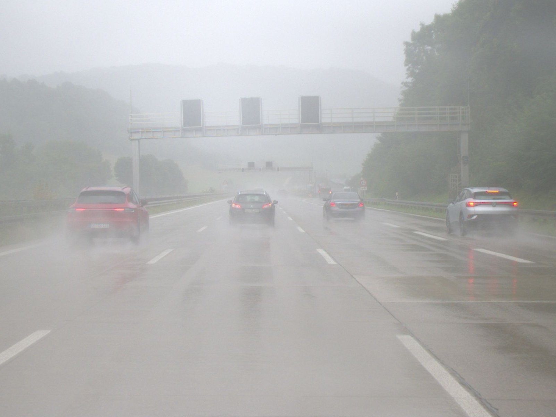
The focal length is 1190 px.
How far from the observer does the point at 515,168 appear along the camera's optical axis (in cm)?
6224

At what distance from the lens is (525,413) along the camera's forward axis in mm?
8221

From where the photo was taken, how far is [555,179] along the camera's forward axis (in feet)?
190

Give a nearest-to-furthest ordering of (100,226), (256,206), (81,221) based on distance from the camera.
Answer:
1. (81,221)
2. (100,226)
3. (256,206)

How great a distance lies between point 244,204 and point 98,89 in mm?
17375

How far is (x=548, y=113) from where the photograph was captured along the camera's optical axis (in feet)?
185

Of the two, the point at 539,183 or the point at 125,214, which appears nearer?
the point at 125,214

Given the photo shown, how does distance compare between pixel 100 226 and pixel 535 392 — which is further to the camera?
pixel 100 226

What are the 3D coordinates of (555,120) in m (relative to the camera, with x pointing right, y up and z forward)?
(13.15, 4.12, 56.50)

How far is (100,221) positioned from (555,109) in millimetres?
32675

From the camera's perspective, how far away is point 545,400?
8747mm

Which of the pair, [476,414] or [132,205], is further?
[132,205]

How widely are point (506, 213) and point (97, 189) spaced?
14627mm

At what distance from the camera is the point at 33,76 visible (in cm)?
2763

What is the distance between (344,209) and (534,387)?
46977mm

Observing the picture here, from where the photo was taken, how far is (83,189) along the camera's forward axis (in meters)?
27.9

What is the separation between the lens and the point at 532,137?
57.5 metres

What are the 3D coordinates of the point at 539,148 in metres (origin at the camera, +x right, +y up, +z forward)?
(12.61, 2.88, 57.56)

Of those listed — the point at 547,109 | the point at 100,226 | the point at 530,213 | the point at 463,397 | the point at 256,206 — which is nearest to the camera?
the point at 463,397

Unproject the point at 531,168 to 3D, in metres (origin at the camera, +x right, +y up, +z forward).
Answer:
(13.10, 2.08, 61.59)

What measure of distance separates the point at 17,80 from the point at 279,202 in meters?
18.6

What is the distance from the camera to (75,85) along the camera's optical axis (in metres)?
27.9

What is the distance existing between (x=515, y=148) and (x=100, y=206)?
36.2 meters
